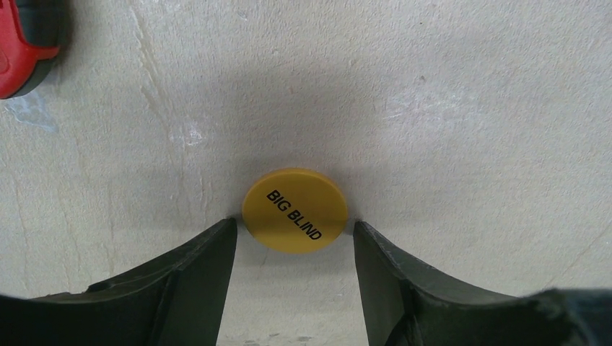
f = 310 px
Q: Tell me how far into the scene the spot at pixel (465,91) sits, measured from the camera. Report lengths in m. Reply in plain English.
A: That's 0.117 metres.
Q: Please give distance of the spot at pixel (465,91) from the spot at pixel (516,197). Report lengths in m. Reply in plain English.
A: Best guess: 0.062 metres.
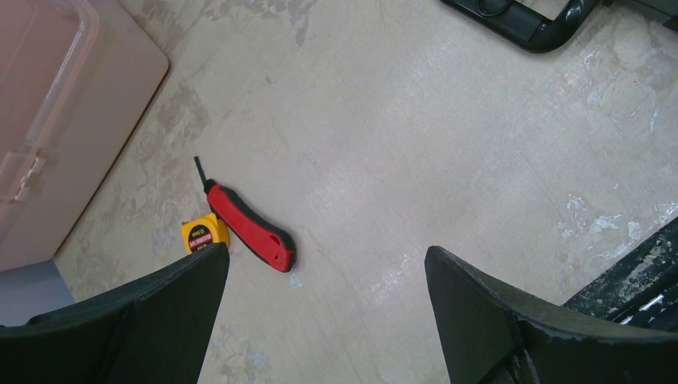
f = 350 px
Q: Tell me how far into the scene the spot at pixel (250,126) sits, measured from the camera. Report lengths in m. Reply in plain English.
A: That's 0.417 metres.
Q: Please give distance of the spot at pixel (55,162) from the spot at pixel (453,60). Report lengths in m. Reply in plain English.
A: Best guess: 0.486 metres.
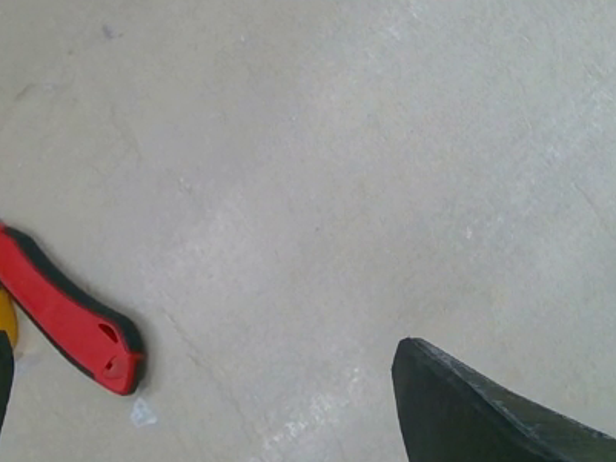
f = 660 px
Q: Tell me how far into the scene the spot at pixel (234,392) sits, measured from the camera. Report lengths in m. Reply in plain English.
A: That's 0.367 metres.
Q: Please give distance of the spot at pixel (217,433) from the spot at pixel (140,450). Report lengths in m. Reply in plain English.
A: Best guess: 0.051 metres.
